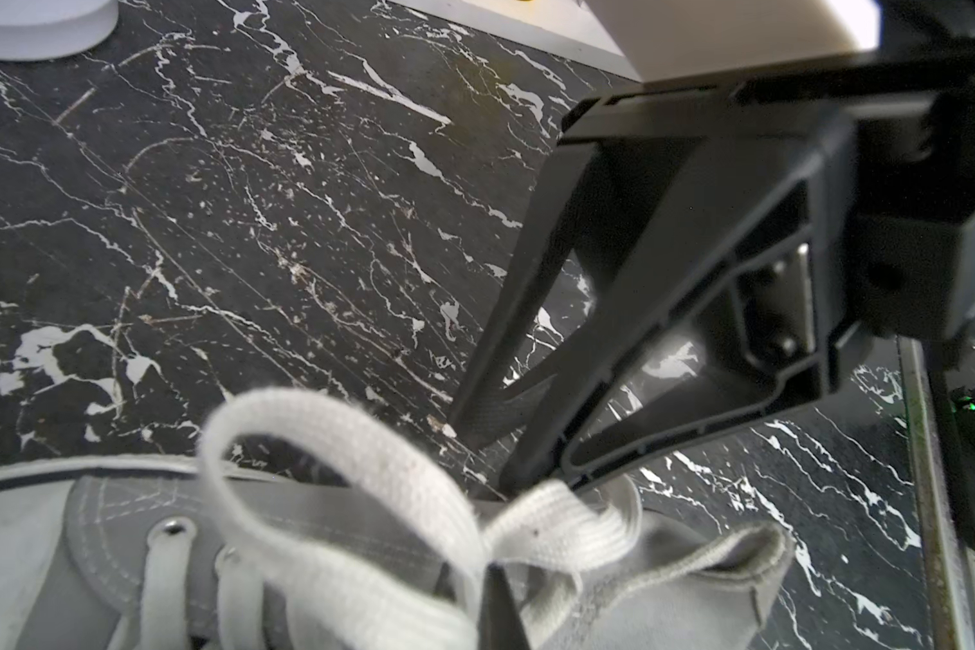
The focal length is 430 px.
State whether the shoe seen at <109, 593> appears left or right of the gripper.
left

